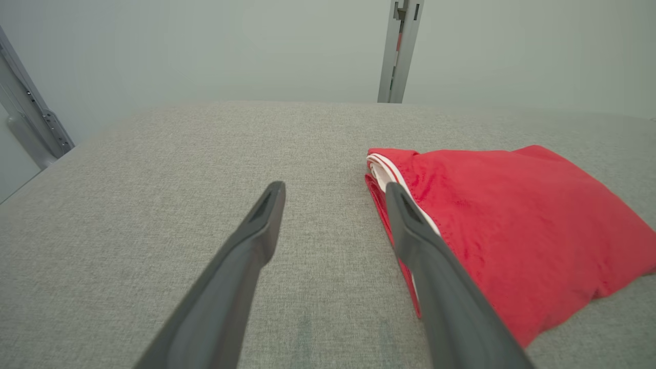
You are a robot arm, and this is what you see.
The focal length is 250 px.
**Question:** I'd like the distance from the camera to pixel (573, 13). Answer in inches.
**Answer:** 24.0 in

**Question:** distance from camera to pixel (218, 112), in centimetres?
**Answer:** 38.7 cm

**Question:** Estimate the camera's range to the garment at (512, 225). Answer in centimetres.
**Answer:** 17.9 cm

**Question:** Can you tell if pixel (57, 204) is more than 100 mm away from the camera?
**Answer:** yes

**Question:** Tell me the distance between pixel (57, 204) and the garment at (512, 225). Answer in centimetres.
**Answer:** 39.9 cm

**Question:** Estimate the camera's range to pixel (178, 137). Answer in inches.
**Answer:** 12.5 in

